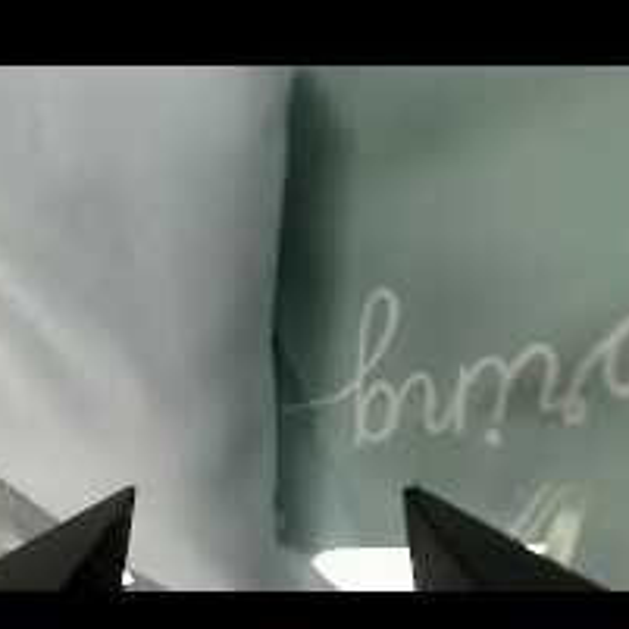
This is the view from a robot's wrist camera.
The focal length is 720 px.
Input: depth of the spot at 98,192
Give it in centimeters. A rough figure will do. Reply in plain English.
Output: The spot at 98,192 is at a depth of 22 centimeters.
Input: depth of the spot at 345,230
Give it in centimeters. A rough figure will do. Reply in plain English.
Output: The spot at 345,230 is at a depth of 17 centimeters.
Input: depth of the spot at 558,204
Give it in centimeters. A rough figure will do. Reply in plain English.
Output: The spot at 558,204 is at a depth of 14 centimeters.
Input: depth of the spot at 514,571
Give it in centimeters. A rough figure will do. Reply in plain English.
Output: The spot at 514,571 is at a depth of 14 centimeters.
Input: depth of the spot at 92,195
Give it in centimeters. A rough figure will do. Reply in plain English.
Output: The spot at 92,195 is at a depth of 22 centimeters.
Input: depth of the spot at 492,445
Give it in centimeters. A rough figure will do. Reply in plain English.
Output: The spot at 492,445 is at a depth of 17 centimeters.
